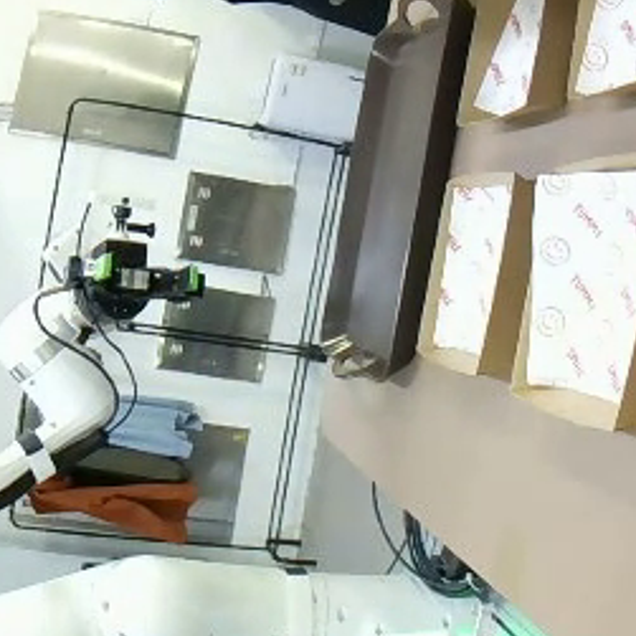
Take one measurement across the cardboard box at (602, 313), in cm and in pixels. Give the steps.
True size ≈ 15.1 cm
Opposite edges: (587, 424), (625, 156)
Apparent size = √((625 - 587)² + (424 - 156)²) = 271 px
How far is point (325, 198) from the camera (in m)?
4.36
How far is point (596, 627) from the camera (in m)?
0.49
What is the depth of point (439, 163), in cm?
80.0
